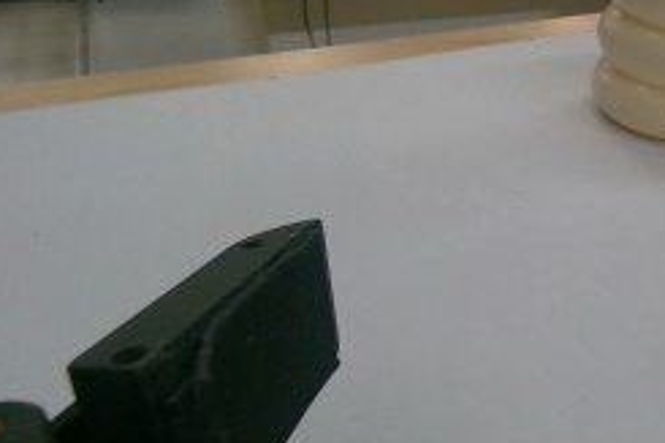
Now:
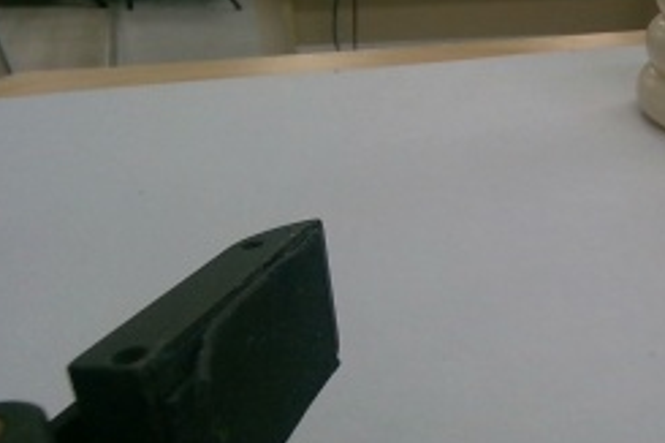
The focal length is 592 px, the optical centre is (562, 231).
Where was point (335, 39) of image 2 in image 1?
[307, 27]
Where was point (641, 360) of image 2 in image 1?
[576, 407]
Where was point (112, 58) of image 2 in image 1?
[84, 53]
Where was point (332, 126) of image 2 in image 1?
[262, 143]
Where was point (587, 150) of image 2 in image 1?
[538, 156]
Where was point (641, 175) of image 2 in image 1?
[594, 182]
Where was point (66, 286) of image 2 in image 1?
out of view
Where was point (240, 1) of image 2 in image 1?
out of view
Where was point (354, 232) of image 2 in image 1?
hidden
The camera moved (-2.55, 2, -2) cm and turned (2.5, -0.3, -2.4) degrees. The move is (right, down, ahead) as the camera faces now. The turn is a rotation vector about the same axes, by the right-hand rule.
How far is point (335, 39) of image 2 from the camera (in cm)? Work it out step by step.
Same point in image 1: (307, 27)
Lens distortion: small
Without the rotation = (307, 27) rotated by (-2.5, 0.3, 2.4) degrees = (322, 46)
Parallax in x = 322 - 335 = -13 px
Pixels from centre = 322 - 562 = -240 px
Depth = (focal length * move right - pixels from centre * move ahead) / parallax = (592 * (-2.55) - (-240) * (-2)) / (-13) = (-1509.6 - 480) / (-13) = -1989.6 / (-13) = 153.0 cm
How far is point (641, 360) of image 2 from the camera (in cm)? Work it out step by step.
Same point in image 1: (576, 407)
Lens distortion: small
Without the rotation = (576, 407) rotated by (-2.5, 0.3, 2.4) degrees = (571, 436)
Parallax in y = 436 - 360 = 76 px
Pixels from centre = 436 - 231 = 205 px
Depth = (focal length * move down - pixels from centre * move ahead) / parallax = (592 * 2 - 205 * (-2)) / 76 = (1184 - (-410)) / 76 = 1594 / 76 = 21.0 cm
